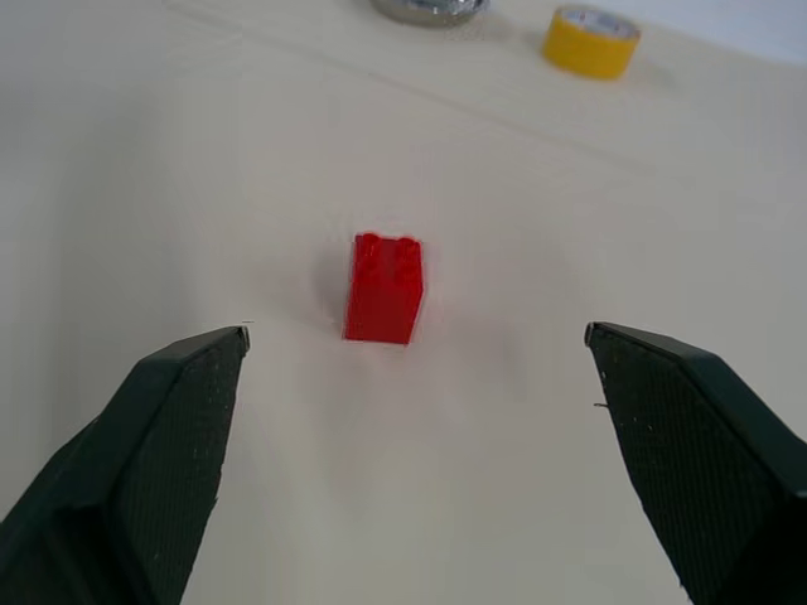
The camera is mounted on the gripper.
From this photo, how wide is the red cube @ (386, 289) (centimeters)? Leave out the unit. 2.9
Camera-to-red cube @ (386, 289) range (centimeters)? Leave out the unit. 19.9
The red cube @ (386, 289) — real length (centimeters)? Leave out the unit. 4.6
